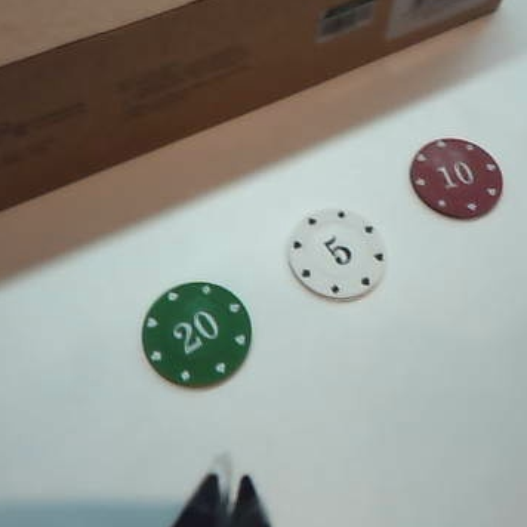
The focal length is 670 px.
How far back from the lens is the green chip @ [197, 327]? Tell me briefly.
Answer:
Somewhere near 0.238 m.
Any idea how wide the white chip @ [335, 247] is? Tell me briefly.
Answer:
0.037 m, roughly.
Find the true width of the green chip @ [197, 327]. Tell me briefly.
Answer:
Probably around 0.038 m.
